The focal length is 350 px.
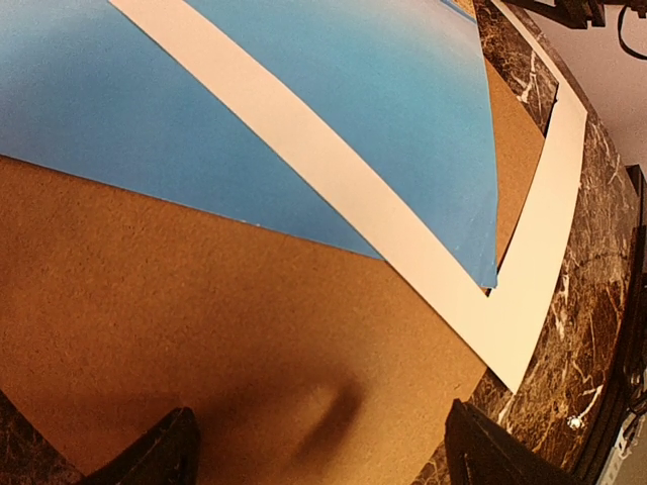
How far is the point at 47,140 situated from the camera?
9.3 cm

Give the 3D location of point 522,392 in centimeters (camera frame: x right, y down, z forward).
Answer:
(11.3, 8.1, 15.4)

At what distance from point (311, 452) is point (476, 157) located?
16.0 centimetres

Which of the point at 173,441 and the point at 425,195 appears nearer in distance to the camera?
the point at 173,441

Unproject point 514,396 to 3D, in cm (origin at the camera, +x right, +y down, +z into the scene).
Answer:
(10.6, 8.1, 15.1)

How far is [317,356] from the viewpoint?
0.116m

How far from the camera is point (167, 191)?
0.107 m

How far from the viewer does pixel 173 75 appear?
0.376 ft

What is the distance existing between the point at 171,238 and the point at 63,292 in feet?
0.133

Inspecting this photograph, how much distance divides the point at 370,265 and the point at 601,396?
0.805 ft

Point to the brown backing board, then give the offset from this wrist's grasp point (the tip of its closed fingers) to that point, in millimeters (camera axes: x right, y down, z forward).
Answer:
[202,333], offset (-38, -25, 11)

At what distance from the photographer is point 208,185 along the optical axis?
113 mm

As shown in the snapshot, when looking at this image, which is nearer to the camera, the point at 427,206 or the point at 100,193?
the point at 100,193

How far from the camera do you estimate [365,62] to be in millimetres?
151

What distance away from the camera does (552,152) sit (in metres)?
0.208

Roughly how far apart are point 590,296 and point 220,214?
0.256 m

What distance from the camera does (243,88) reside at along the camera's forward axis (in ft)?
0.408
